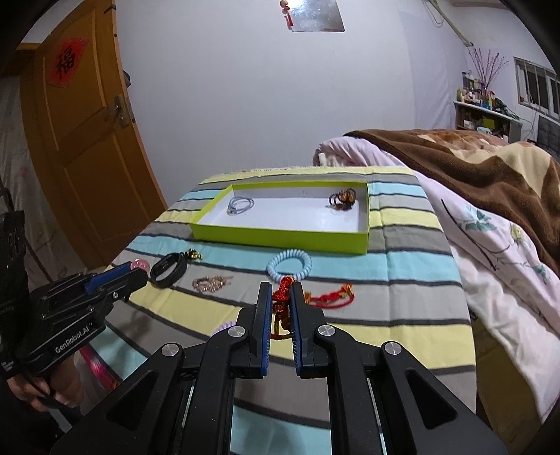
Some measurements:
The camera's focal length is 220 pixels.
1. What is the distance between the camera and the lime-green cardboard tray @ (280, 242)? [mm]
Approximately 289 mm.
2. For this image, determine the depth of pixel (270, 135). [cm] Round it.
Somewhere near 133 cm.
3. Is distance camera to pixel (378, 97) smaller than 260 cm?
Yes
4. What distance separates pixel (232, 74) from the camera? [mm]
1043 mm or so.
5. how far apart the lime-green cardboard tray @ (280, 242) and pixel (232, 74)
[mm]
1295 mm or so.
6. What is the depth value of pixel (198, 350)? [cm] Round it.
About 7 cm.
